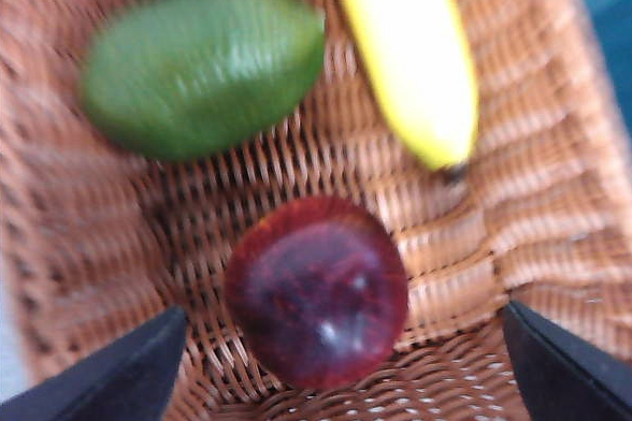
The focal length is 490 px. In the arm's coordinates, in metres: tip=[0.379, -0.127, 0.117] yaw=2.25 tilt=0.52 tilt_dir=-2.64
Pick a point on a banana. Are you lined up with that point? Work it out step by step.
Banana: pixel (408, 49)
Where the gripper would land: (344, 312)
Offset right in the image ≈ 0.026 m
Offset up in the image ≈ 0.093 m
Image right, in the arm's axes = (cos(yaw), sin(yaw)) = (cos(2.25), sin(2.25)) = (-0.628, 0.778)
Image up, in the arm's axes = (-sin(yaw), cos(yaw)) = (-0.778, -0.628)
Move = offset right · image right + offset up · image up = 0.026 · (-0.628, 0.778) + 0.093 · (-0.778, -0.628) = (-0.089, -0.038) m
Goal = tip + move = (0.379, -0.127) + (-0.089, -0.038) = (0.290, -0.165) m
Distance to move = √((-0.089)² + (-0.038)²) = 0.097 m
Lined up (within 0.02 m)? 0.097 ≥ 0.02, so no
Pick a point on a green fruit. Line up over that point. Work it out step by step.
Green fruit: pixel (201, 64)
Where the gripper would land: (344, 312)
Offset right in the image ≈ -0.044 m
Offset up in the image ≈ 0.077 m
Image right, in the arm's axes = (cos(yaw), sin(yaw)) = (cos(2.25), sin(2.25)) = (-0.628, 0.778)
Image up, in the arm's axes = (-sin(yaw), cos(yaw)) = (-0.778, -0.628)
Move = offset right · image right + offset up · image up = -0.044 · (-0.628, 0.778) + 0.077 · (-0.778, -0.628) = (-0.032, -0.083) m
Goal = tip + move = (0.379, -0.127) + (-0.032, -0.083) = (0.347, -0.210) m
Distance to move = √((-0.032)² + (-0.083)²) = 0.089 m
Lined up before the move (within 0.02 m)? 0.089 ≥ 0.02, so no
